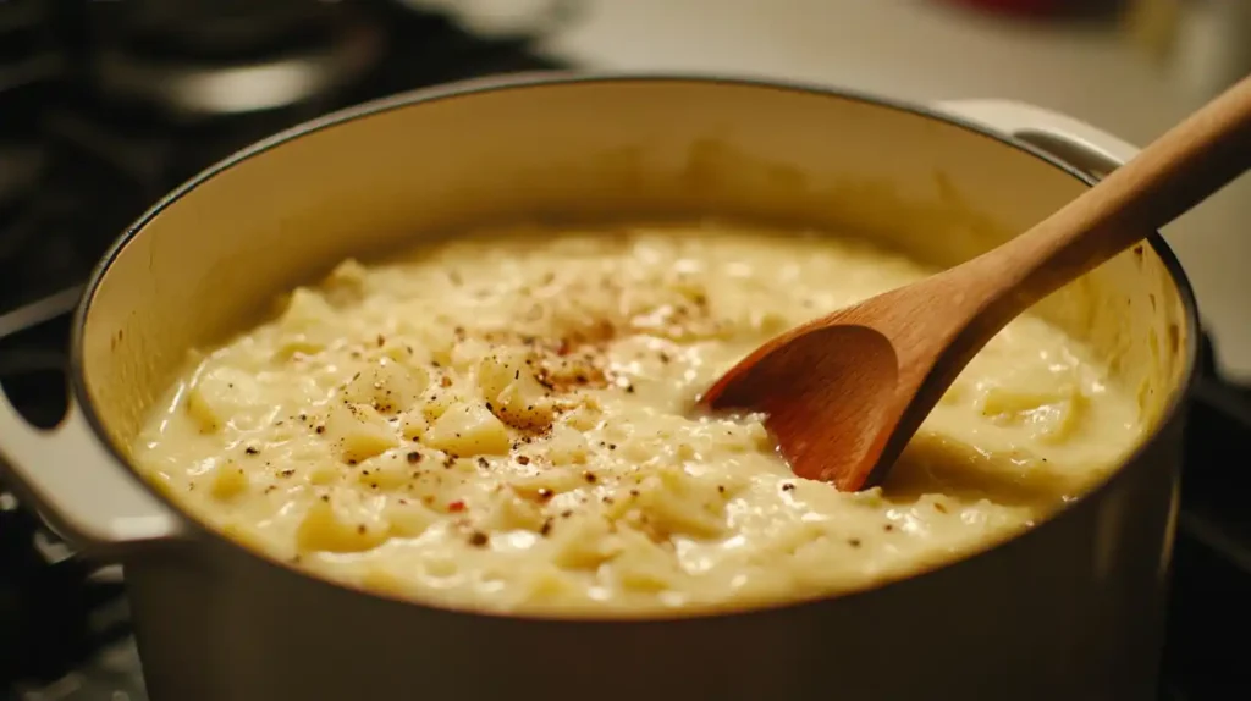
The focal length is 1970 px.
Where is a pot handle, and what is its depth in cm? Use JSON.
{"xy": [1046, 132], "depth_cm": 49.4}
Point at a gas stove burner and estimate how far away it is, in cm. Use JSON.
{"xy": [236, 72], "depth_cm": 65.1}
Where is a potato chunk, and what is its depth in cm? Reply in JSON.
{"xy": [468, 431], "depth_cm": 46.4}
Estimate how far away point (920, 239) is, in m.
0.573
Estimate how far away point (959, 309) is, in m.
0.425
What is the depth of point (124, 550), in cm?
36.0
